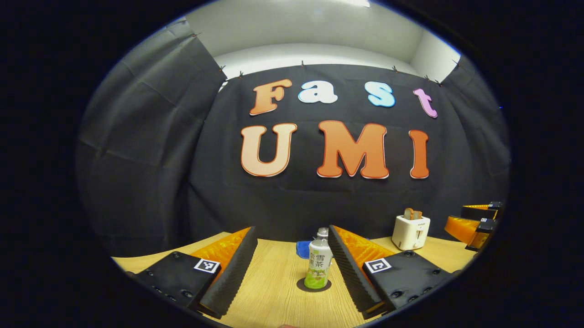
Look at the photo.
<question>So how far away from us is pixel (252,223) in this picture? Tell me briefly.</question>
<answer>About 66.3 cm from the camera.</answer>
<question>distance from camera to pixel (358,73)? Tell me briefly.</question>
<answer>78.1 cm or so.</answer>
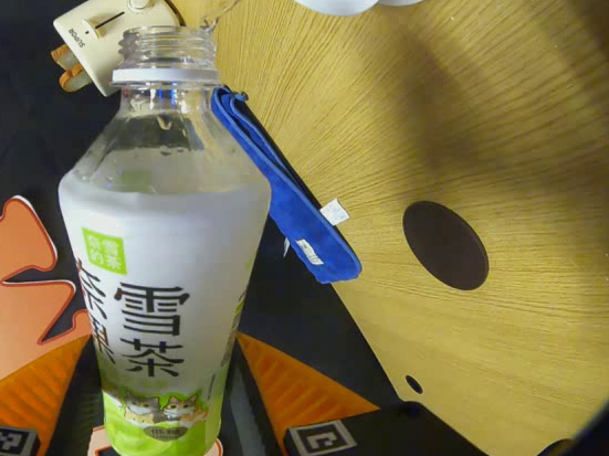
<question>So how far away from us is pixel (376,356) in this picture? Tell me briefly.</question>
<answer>About 67.7 cm from the camera.</answer>
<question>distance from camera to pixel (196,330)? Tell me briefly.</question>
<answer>9.3 cm or so.</answer>
